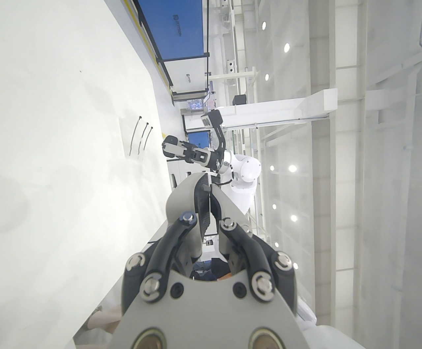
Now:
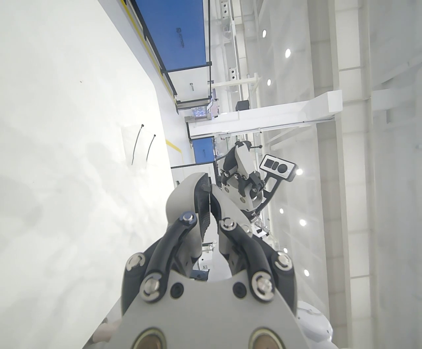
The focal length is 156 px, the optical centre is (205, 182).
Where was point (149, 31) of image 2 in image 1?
[144, 16]
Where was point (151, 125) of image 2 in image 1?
[148, 117]
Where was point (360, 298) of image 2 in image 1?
[346, 291]
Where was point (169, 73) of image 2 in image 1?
[165, 62]
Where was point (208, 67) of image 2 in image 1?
[206, 58]
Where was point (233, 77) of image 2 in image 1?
[231, 70]
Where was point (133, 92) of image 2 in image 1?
[130, 83]
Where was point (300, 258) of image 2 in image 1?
[289, 252]
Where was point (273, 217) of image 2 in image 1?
[265, 213]
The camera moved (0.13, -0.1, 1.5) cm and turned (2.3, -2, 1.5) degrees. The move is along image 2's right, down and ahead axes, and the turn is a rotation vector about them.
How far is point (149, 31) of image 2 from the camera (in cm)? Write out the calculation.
Same point in image 1: (144, 16)
Lens distortion: too large to triangulate
Depth by eye ≈ 180.3 cm
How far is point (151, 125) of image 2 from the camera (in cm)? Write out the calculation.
Same point in image 1: (148, 117)
Lens distortion: small
Without the rotation = (148, 117) rotated by (-2.3, 2, -1.5) degrees = (153, 126)
Shift in x = 153 - 151 = 2 px, too small to triangulate
Depth by eye ≈ 56.5 cm
